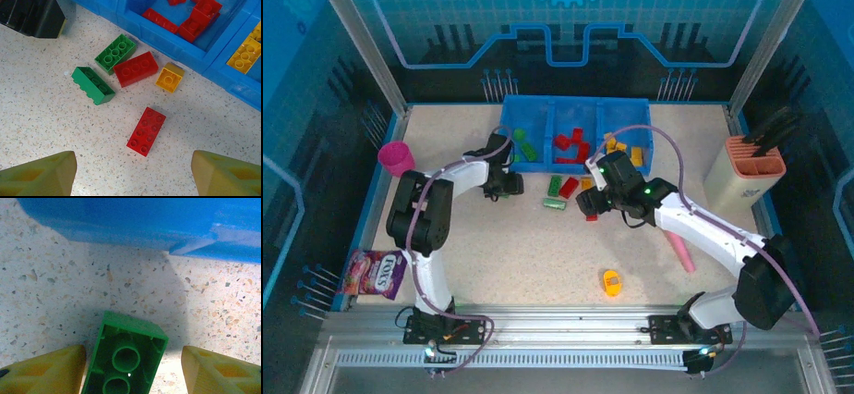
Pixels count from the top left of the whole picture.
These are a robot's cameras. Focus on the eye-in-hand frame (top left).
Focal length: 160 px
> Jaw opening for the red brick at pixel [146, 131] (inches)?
1.2
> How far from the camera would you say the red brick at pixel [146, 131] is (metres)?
0.225
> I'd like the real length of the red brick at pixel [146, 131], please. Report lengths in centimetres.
6.2
